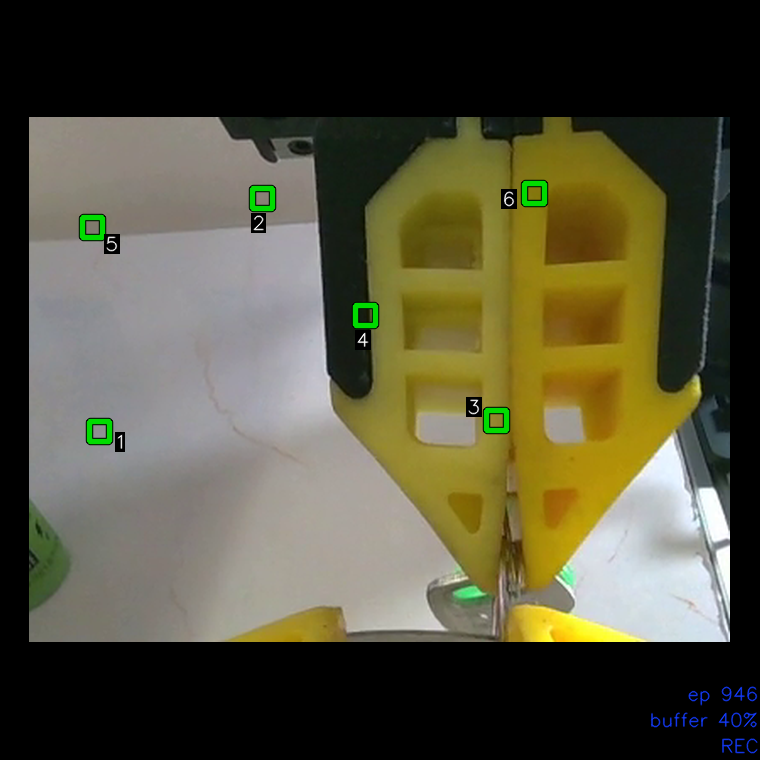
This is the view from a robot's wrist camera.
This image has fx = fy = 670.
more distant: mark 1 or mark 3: mark 1
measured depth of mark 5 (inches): 31.1
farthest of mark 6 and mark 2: mark 2
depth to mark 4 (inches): 3.5
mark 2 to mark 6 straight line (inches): 27.0
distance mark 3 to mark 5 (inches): 31.6
